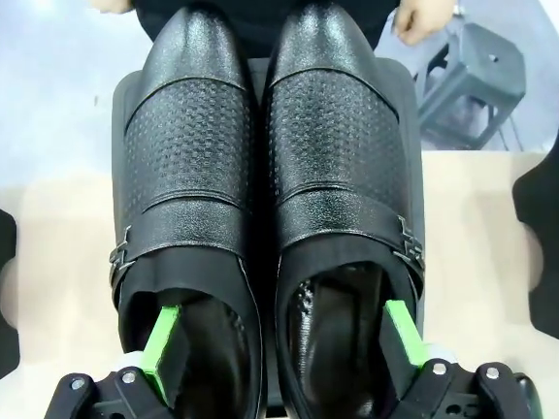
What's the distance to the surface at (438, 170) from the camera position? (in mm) 338mm
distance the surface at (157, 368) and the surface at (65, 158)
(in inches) 50.4in
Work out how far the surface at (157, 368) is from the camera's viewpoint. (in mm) 99mm
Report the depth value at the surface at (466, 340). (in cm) 29.4cm
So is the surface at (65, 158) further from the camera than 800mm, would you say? yes
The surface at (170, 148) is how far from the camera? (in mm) 155mm
